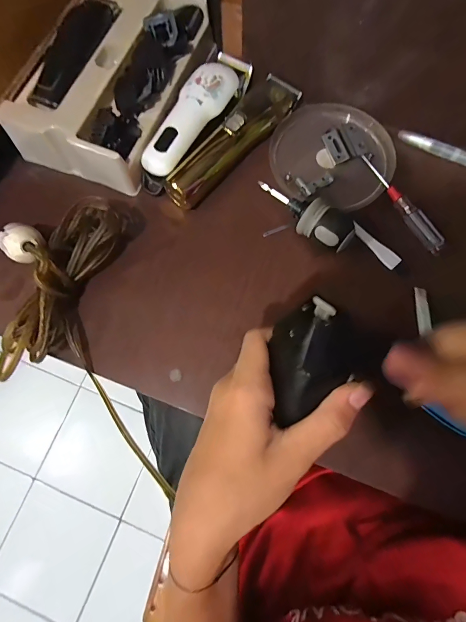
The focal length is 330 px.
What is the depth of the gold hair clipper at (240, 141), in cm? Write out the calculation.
Opposite edges: (287, 83), (175, 203)
Physical span across the view: about 17.5 cm
Span in pixels = sqrt((287 - 175)^2 + (203 - 83)^2) = 164 px
Depth = focal length * physical span / span in pixels = 330 * 17.5 / 164 = 35.2 cm
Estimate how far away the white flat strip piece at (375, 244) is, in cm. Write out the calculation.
Opposite edges: (353, 222), (399, 264)
Physical span across the view: about 6.4 cm
Span in pixels = sqrt((399 - 353)^2 + (264 - 222)^2) = 62 px
Depth = focal length * physical span / span in pixels = 330 * 6.4 / 62 = 34.1 cm
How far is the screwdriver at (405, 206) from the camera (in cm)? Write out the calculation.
Opposite edges: (363, 154), (440, 250)
Physical span across the view: about 12.7 cm
Span in pixels = sqrt((440 - 363)^2 + (250 - 154)^2) = 123 px
Depth = focal length * physical span / span in pixels = 330 * 12.7 / 123 = 34.1 cm
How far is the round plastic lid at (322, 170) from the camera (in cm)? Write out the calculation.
Opposite edges: (269, 157), (396, 157)
Physical span across the view: about 14.0 cm
Span in pixels = 396 - 269 = 127 px
Depth = focal length * physical span / span in pixels = 330 * 14.0 / 127 = 36.4 cm
